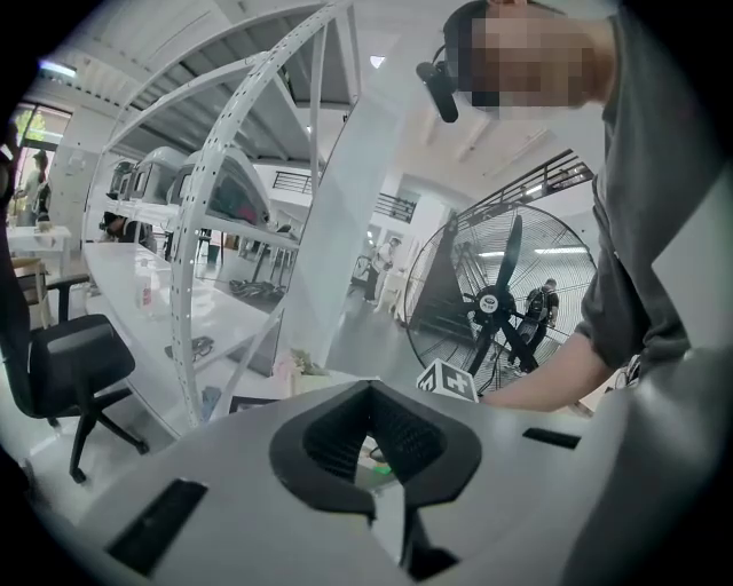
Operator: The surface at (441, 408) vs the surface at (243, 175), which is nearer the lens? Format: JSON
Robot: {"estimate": "surface at (441, 408)"}
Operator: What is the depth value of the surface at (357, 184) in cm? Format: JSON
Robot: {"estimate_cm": 62.4}
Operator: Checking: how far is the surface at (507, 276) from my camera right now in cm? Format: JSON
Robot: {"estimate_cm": 51.7}
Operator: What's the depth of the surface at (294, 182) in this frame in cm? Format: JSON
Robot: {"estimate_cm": 435.3}
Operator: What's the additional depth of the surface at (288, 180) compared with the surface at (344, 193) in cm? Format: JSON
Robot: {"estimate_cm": 370.9}
